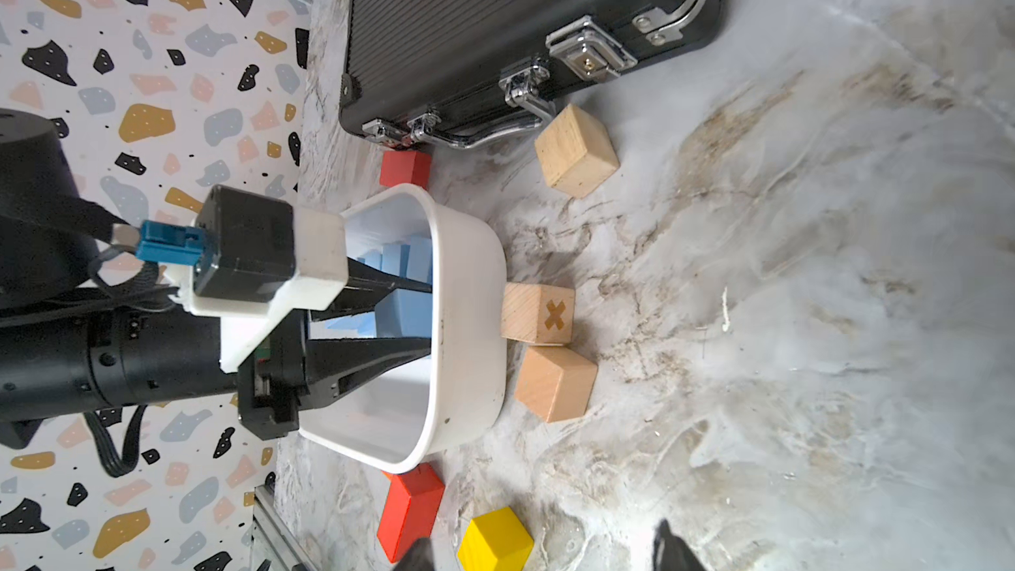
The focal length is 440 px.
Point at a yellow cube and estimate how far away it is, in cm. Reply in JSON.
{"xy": [498, 543], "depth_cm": 25.5}
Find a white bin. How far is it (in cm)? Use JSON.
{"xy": [450, 399], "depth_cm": 24.3}
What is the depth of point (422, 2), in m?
0.272
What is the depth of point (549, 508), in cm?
26.0
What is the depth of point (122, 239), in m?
0.145
